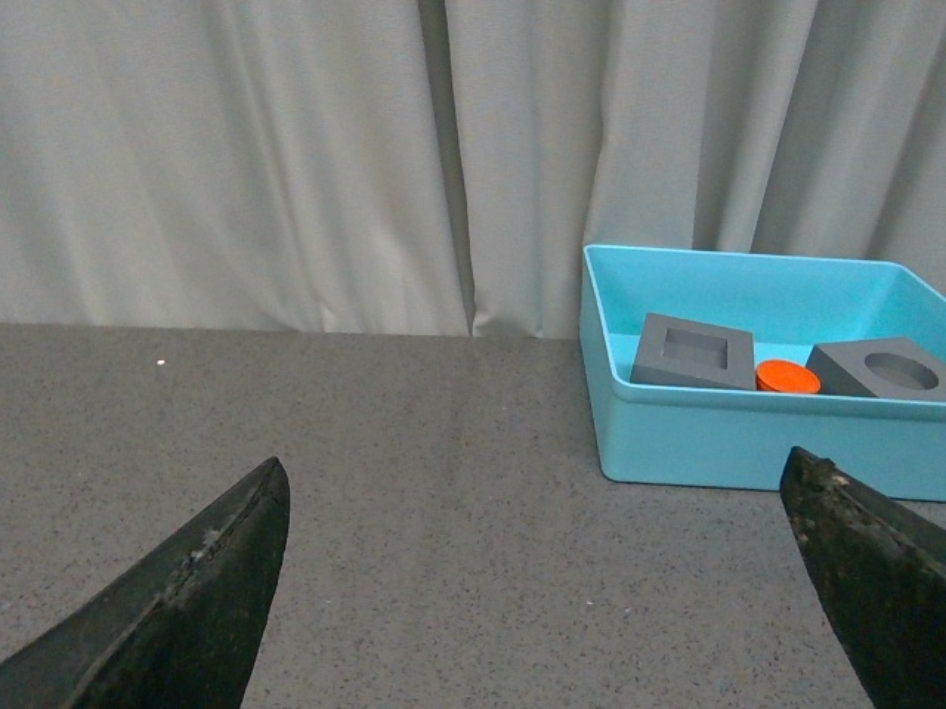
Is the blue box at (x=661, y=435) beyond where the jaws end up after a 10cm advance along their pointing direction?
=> Yes
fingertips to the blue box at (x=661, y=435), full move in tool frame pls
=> It's 12.8cm to the right, 19.3cm down and 26.6cm forward.
